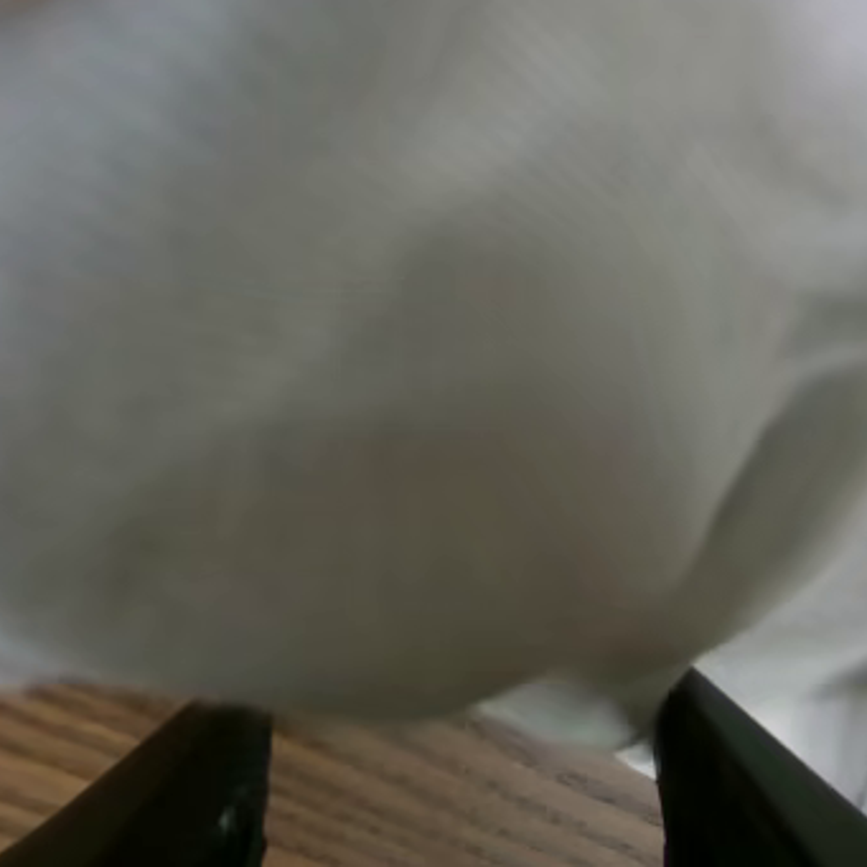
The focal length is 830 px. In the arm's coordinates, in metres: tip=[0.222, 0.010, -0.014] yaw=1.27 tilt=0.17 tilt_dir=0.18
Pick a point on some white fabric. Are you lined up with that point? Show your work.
White fabric: at (344, 331)
Spot straight below the gripper: (457, 680)
Offset right in the picture ≈ -0.011 m
Offset up in the picture ≈ 0.048 m
Picture right, in the arm's axes = (cos(yaw), sin(yaw)) = (cos(1.27), sin(1.27)) = (0.296, 0.955)
Picture up, in the arm's axes = (-sin(yaw), cos(yaw)) = (-0.955, 0.296)
Move = offset right × picture right + offset up × picture up = -0.011 × (0.296, 0.955) + 0.048 × (-0.955, 0.296) = (-0.049, 0.004) m
Goal = tip + move = (0.222, 0.010) + (-0.049, 0.004) = (0.173, 0.014) m
Length of the move = √((-0.049)² + 0.004²) = 0.049 m
Lined up (within 0.02 m)? 0.049 ≥ 0.02, so no
